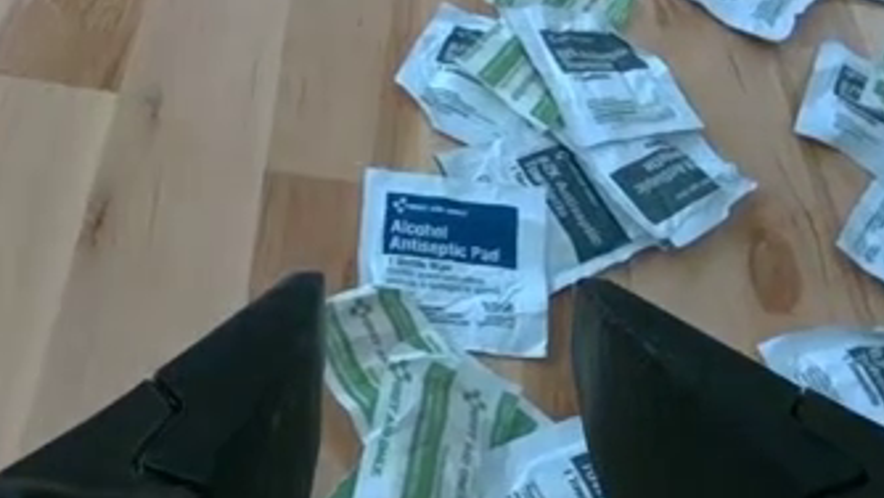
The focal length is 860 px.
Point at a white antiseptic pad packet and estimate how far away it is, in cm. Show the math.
Position in the image: (451, 234)
Endpoints: (359, 253), (546, 274)
Apparent span = √((546 - 359)² + (274 - 253)²) = 188 px
Physical span ≈ 5.1 cm
Depth = focal length × physical span / apparent span = 860 × 5.1 / 188 = 23.3 cm
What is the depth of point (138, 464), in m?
0.06
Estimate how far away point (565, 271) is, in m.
0.24
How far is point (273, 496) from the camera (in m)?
0.07
